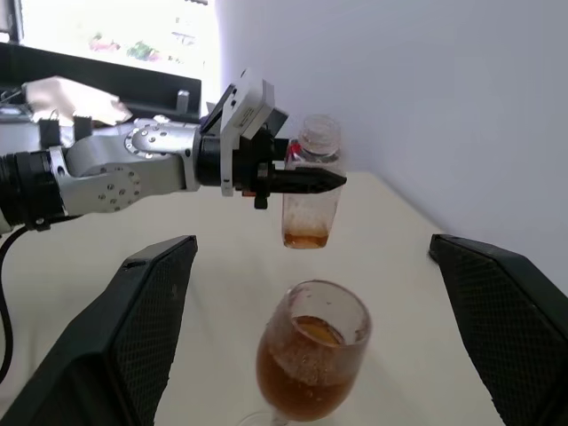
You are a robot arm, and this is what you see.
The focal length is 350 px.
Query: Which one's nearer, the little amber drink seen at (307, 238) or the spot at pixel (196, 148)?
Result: the spot at pixel (196, 148)
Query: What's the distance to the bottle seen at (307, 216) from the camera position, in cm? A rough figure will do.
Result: 36 cm
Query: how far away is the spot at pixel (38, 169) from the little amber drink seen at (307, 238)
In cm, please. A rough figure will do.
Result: 26 cm
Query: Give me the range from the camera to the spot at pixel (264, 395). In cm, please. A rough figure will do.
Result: 23 cm
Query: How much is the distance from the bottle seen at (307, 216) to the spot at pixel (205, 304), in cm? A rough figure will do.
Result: 17 cm
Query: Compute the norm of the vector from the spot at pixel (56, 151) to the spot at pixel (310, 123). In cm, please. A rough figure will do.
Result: 22 cm
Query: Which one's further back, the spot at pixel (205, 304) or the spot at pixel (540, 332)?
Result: the spot at pixel (205, 304)
